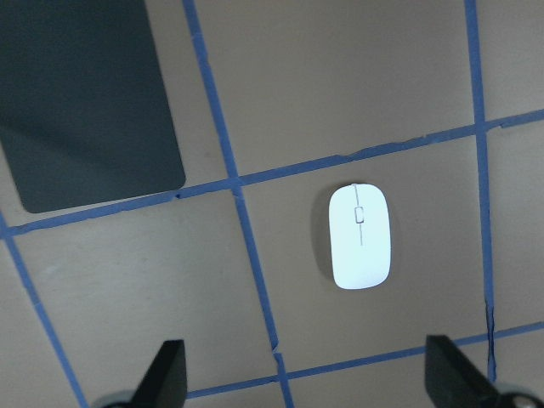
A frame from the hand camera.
Input: The mouse at column 358, row 206 is how far from the camera (centimetres)? Tell me briefly.
Output: The depth is 38.3 cm.
Input: What does the mouse at column 358, row 206 measure across (centimetres)? Tell me briefly.
Output: It's about 5.9 cm across.
